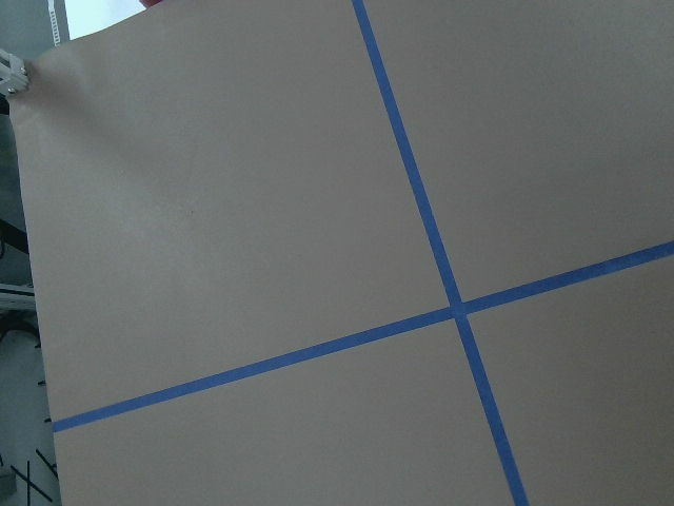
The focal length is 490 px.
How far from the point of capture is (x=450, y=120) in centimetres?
42.1

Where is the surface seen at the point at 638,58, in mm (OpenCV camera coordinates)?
(243, -160, 394)

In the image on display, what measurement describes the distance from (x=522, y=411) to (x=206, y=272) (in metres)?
0.291

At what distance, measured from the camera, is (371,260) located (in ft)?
1.369

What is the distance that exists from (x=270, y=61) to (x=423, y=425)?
0.357 metres

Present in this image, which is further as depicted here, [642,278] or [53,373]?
[53,373]

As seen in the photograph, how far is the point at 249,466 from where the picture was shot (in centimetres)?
41.3

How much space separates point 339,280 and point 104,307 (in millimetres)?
232

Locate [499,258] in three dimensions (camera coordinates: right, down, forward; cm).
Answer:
(13.0, 0.2, 39.3)

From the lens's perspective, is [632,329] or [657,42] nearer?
[632,329]

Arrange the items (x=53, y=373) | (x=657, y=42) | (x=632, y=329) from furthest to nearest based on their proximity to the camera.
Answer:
1. (x=53, y=373)
2. (x=657, y=42)
3. (x=632, y=329)

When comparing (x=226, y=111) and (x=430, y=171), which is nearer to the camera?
(x=430, y=171)

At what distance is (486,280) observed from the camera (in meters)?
0.393

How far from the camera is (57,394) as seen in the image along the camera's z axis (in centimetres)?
46.6

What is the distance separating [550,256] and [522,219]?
36 millimetres

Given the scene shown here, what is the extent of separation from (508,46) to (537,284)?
0.205 meters

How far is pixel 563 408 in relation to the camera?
365 millimetres

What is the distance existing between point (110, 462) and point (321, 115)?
0.369 metres

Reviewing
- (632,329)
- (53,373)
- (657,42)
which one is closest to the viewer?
(632,329)

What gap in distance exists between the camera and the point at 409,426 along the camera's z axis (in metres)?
0.389

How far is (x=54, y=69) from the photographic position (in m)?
0.534

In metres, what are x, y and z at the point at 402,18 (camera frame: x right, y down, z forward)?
(0.060, -0.217, 0.447)

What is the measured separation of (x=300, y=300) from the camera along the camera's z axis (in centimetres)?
42.6
